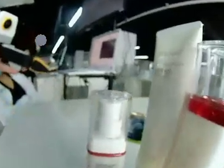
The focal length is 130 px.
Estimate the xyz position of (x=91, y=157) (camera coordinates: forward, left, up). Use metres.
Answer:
(0.080, 0.014, -0.050)

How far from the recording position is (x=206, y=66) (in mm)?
76

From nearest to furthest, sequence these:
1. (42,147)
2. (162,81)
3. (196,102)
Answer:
(196,102)
(162,81)
(42,147)

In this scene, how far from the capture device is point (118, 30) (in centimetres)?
70.2

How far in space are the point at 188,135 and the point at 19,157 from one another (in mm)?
229

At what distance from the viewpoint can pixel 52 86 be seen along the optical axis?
5.270 ft

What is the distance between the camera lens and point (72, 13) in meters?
3.39

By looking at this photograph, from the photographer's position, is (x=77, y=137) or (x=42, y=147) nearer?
(x=42, y=147)

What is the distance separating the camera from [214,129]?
5.4 cm

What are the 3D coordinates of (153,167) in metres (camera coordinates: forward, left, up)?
(0.100, -0.041, -0.075)

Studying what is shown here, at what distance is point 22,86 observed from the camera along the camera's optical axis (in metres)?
0.76

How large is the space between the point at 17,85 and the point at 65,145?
74.3 centimetres

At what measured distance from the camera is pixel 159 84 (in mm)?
113

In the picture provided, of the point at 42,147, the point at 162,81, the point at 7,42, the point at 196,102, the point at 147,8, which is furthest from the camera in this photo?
the point at 147,8

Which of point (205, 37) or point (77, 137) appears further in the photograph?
point (205, 37)

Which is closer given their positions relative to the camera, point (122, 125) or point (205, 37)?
point (122, 125)

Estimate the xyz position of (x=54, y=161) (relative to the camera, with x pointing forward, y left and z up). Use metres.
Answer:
(0.161, 0.087, -0.114)

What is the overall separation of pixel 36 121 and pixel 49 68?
0.500 ft

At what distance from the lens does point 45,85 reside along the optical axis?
157.8cm

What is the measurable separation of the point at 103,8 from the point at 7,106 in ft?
2.54

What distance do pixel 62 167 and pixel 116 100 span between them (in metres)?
0.14

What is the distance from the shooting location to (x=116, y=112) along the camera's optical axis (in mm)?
80

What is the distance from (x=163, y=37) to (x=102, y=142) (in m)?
0.11
